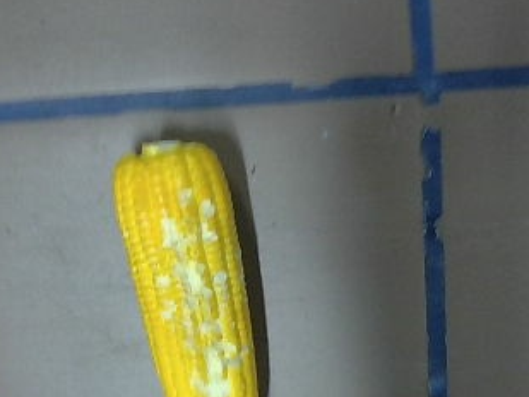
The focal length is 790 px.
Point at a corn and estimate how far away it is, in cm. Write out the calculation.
Pixel: (173, 207)
Edges: (148, 334), (249, 310)
Apparent span = sqrt((249 - 148)^2 + (334 - 310)^2) = 104 px
Physical span: about 4.7 cm
Distance = focal length * physical span / apparent span = 790 * 4.7 / 104 = 35.7 cm
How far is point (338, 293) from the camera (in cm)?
39.9
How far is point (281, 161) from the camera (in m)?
0.379
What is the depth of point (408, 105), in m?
0.372
